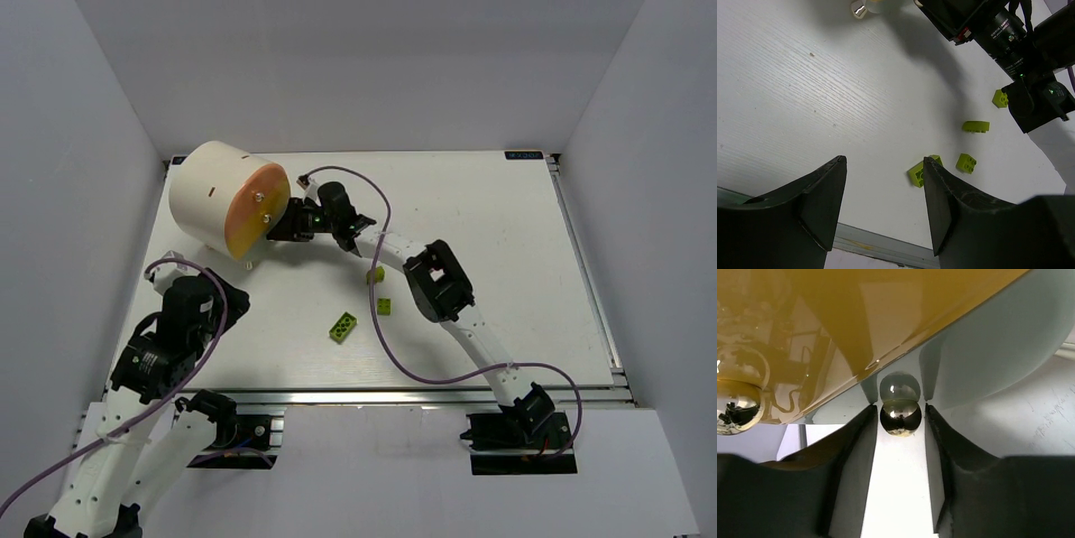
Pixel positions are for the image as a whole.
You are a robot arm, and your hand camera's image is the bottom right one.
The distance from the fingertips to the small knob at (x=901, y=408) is 0.6in.
